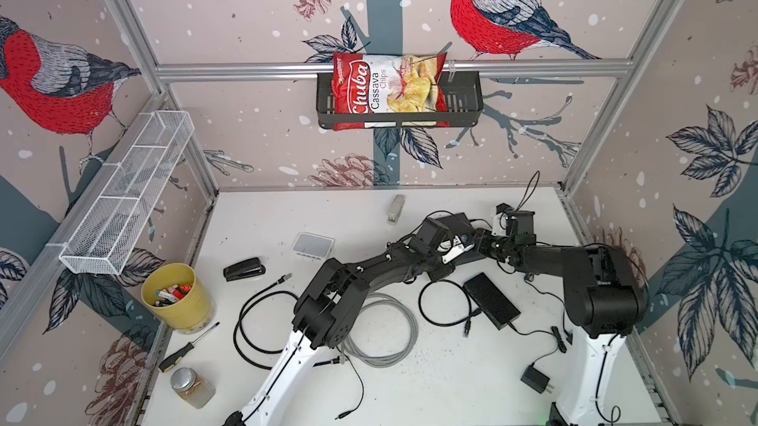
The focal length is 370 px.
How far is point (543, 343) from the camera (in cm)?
90.2
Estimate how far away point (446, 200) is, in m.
1.201
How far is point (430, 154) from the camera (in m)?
1.199
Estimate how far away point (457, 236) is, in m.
0.928
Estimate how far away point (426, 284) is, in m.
1.002
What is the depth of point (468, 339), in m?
0.909
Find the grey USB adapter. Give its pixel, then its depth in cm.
(397, 203), 114.7 cm
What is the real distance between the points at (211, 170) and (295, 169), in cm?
27.0
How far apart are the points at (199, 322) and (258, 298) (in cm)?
14.7
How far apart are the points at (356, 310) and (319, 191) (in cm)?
70.5
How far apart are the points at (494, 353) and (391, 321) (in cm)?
25.3
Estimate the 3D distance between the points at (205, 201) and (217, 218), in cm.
12.5
